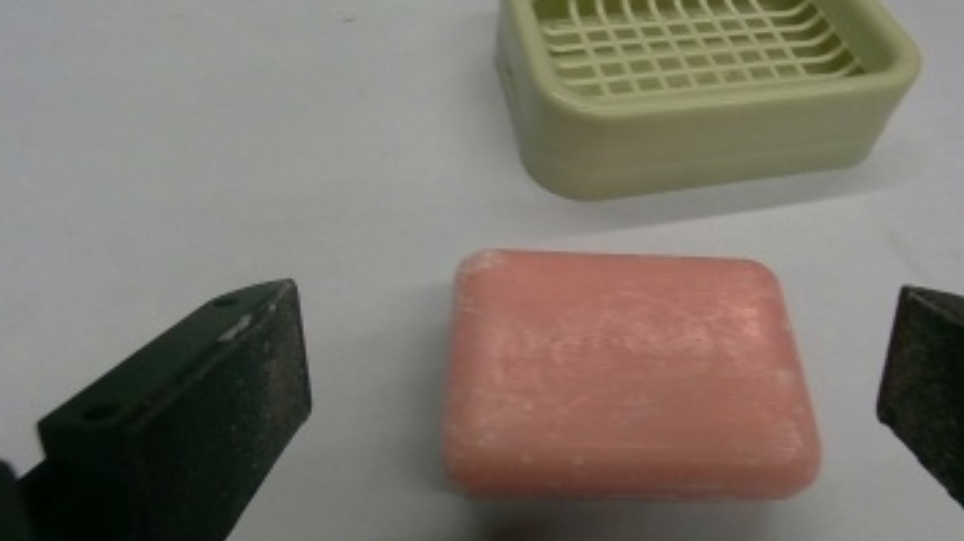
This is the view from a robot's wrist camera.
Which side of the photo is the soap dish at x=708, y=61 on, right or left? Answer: right
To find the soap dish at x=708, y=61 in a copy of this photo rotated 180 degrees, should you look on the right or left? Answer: left
